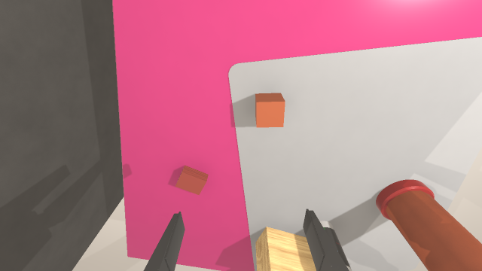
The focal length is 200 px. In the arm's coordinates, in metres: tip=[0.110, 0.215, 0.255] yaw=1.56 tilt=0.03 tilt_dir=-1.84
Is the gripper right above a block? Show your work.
Block: pixel (269, 110)
Where the gripper would land: (244, 106)
Offset right in the picture: about 0.034 m
Offset up in the picture: about 0.008 m
Picture right, in the arm's axes = (cos(yaw), sin(yaw)) = (cos(1.56), sin(1.56)) = (0.011, 1.000)
Picture up, in the arm's axes = (-sin(yaw), cos(yaw)) = (-1.000, 0.011)
Move = offset right * picture right + offset up * picture up = 0.034 * (0.011, 1.000) + 0.008 * (-1.000, 0.011) = (-0.008, 0.034) m
Goal = tip + move = (0.110, 0.215) + (-0.008, 0.034) = (0.102, 0.249) m
Length of the move = sqrt((-0.008)^2 + 0.034^2) = 0.035 m
Lined up (within 0.02 m)? 0.035 >= 0.02, so no
